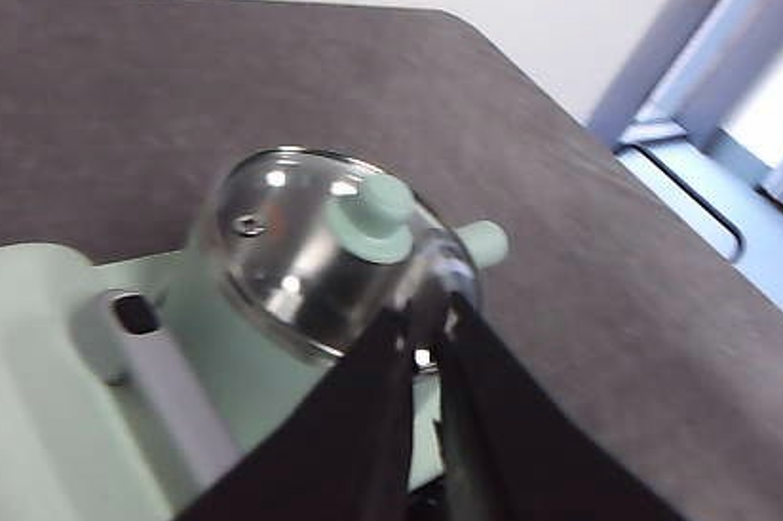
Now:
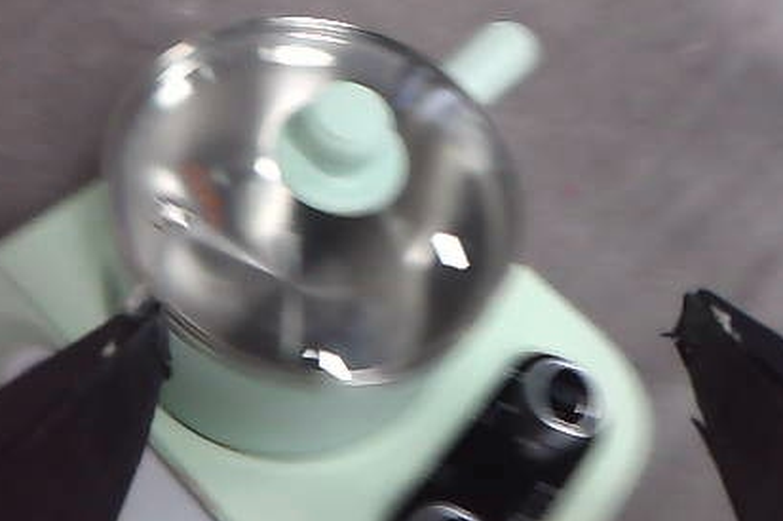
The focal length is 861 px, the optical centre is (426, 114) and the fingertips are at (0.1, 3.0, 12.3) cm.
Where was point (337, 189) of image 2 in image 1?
[366, 242]
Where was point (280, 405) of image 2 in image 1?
[284, 374]
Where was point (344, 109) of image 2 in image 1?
[386, 190]
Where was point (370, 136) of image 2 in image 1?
[399, 214]
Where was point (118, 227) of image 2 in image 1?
[207, 227]
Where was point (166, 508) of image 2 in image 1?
[192, 400]
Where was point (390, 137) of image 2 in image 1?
[409, 223]
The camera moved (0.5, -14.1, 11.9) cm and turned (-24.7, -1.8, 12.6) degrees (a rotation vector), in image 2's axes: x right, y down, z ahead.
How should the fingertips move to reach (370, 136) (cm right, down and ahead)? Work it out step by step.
Same point in image 1: (399, 214)
Lens distortion: small
Corrected for the turn = (399, 214) rotated by (24.7, 1.8, -12.6) degrees = (407, -163)
Parallax in y = -163 - 136 = -299 px
Pixels from centre = -163 - 114 = -277 px
Depth = (focal length * move down - pixels from centre * move ahead) / parallax = (861 * (-14.1) - (-277) * 11.9) / (-299) = (-12140.1 - (-3296.3)) / (-299) = -8843.8 / (-299) = 29.6 cm
Right of the camera = (x - centre x) * depth / focal length = (370 - 426) * 29.6 / 861 = -1.9 cm
Down from the camera = (y - centre y) * depth / focal length = (136 - 114) * 29.6 / 861 = 0.8 cm
Offset = (right, down, depth) - fingertips = (-1.9, 0.8, 29.6) - (0.1, 3.0, 12.3) = (-2.0, -2.2, 17.3) cm
Would the fingertips close on that exact spot? no
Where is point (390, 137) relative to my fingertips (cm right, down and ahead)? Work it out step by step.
Same point in image 1: (409, 223)
Lens distortion: small
Corrected for the turn = (409, 223) rotated by (24.7, 1.8, -12.6) degrees = (419, -156)
Parallax in y = -156 - 137 = -293 px
Pixels from centre = -156 - 114 = -270 px
Depth = (focal length * move down - pixels from centre * move ahead) / parallax = (861 * (-14.1) - (-270) * 11.9) / (-293) = (-12140.1 - (-3213)) / (-293) = -8927.1 / (-293) = 30.5 cm
Right of the camera = (x - centre x) * depth / focal length = (390 - 426) * 30.5 / 861 = -1.3 cm
Down from the camera = (y - centre y) * depth / focal length = (137 - 114) * 30.5 / 861 = 0.8 cm
Offset = (right, down, depth) - fingertips = (-1.3, 0.8, 30.5) - (0.1, 3.0, 12.3) = (-1.4, -2.2, 18.2) cm
Would the fingertips close on that exact spot? no
